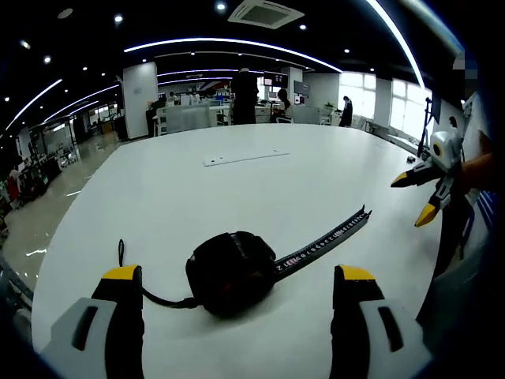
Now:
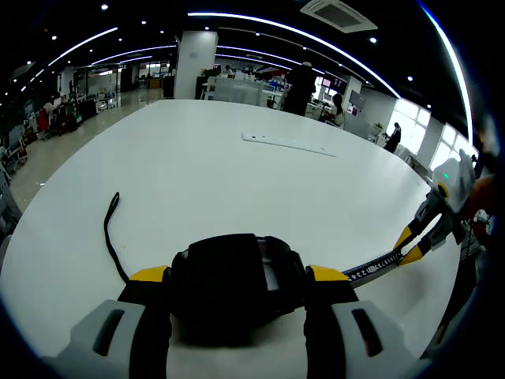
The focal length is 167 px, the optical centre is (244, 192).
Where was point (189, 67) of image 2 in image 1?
[136, 103]
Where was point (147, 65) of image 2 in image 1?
[96, 111]
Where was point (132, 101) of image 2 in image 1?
[90, 151]
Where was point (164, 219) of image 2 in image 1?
[166, 249]
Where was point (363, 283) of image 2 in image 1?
[333, 247]
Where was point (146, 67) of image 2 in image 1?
[95, 113]
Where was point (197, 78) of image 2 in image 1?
[146, 112]
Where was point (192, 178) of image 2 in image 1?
[175, 212]
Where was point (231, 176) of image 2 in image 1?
[205, 201]
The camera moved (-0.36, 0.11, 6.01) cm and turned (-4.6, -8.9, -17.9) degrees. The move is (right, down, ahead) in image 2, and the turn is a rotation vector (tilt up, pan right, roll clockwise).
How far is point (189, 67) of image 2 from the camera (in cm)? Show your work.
In image 1: (136, 103)
Lens distortion: too large to triangulate
Estimated depth ≈ 384.5 cm
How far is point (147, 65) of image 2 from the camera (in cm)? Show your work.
In image 1: (96, 111)
Lens distortion: too large to triangulate
Estimated depth ≈ 369.2 cm
